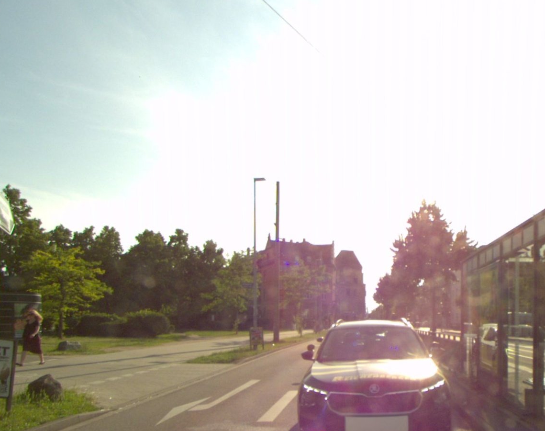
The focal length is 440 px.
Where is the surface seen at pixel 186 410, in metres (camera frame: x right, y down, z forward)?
(-1.65, 3.75, 8.36)

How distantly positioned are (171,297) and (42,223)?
15.1 meters

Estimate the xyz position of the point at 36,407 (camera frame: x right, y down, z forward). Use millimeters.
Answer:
(-4077, 3412, 8102)

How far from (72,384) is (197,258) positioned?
48479mm

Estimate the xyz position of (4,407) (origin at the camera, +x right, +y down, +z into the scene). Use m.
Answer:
(-3.90, 2.89, 6.93)

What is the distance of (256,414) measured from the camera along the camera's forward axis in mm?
7497

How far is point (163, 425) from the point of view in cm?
716

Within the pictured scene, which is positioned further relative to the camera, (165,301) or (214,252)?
(214,252)

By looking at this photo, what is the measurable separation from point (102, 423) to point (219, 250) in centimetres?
5673

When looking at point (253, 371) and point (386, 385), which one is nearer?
point (386, 385)

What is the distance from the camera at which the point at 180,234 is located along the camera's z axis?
6189 cm

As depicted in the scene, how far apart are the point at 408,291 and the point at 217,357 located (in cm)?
1912

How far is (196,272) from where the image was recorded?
6020 centimetres

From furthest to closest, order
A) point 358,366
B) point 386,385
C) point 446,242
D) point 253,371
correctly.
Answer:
1. point 446,242
2. point 253,371
3. point 358,366
4. point 386,385

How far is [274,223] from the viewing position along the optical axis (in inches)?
1227

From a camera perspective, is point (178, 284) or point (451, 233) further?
point (178, 284)

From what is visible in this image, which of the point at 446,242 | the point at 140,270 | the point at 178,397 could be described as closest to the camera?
the point at 178,397

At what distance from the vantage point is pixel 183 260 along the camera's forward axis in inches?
2394

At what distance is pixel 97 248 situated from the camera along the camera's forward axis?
53.4 meters

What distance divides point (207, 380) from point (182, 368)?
2705 mm

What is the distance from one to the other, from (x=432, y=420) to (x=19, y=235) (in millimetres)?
46237

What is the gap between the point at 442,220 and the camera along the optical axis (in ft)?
55.4

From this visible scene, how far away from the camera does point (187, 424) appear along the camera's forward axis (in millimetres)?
7093
